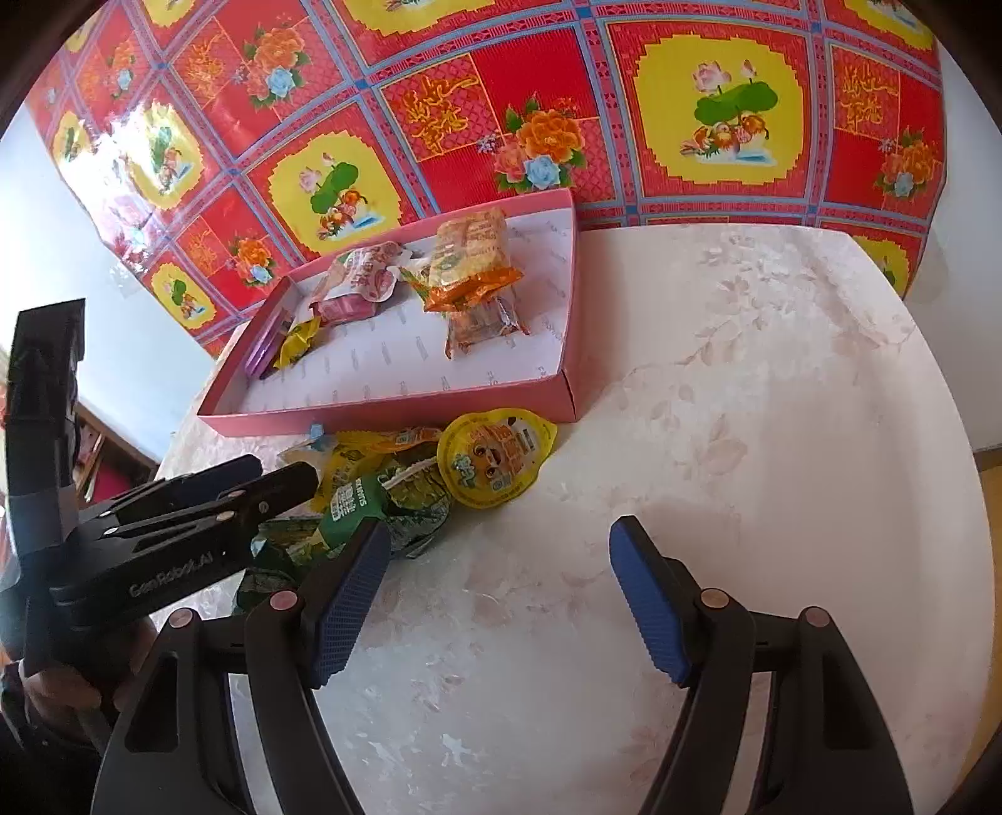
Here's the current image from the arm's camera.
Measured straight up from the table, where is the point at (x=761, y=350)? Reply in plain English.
It's 0 millimetres up.

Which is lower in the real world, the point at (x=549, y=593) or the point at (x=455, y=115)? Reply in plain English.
It's the point at (x=549, y=593).

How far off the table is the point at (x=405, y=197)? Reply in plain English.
Its height is 58 millimetres.

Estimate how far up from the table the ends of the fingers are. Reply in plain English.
I'd estimate 16 millimetres.

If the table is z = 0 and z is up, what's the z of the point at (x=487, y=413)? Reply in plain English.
Its height is 21 millimetres.

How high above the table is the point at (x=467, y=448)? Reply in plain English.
Its height is 24 millimetres.

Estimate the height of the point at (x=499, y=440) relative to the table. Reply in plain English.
Its height is 19 millimetres.

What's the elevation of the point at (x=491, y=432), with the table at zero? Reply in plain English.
Its height is 20 millimetres.

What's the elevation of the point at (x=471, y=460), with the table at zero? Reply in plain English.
It's 22 millimetres up.

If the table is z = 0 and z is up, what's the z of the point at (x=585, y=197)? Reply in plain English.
Its height is 22 millimetres.

